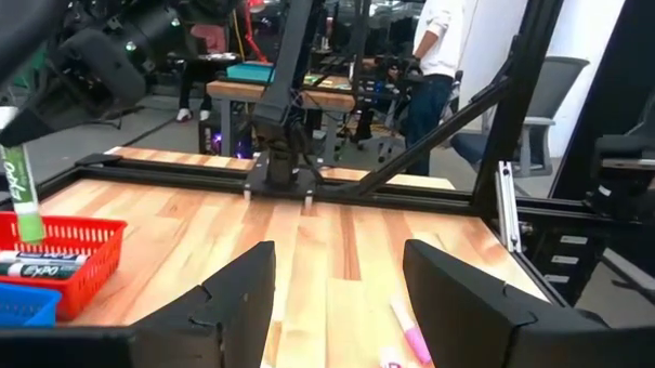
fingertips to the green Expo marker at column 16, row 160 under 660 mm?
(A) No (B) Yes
(B)
